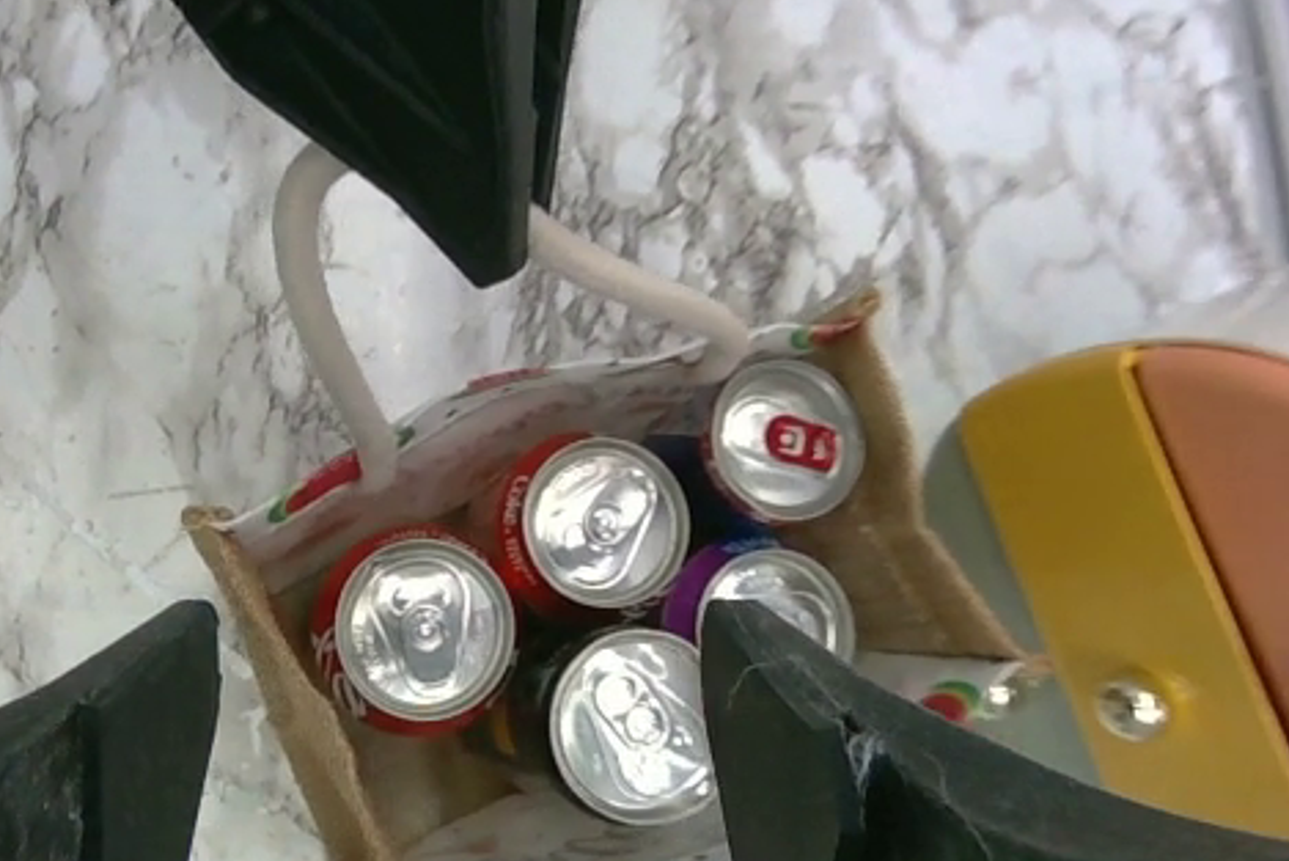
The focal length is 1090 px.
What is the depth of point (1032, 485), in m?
0.372
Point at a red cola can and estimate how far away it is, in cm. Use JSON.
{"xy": [410, 614], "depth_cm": 32.2}
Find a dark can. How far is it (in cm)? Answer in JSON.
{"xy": [600, 713], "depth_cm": 30.0}
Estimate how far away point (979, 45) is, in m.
0.549
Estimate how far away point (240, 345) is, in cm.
44.2
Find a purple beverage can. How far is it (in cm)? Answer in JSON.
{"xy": [765, 573], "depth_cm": 35.0}
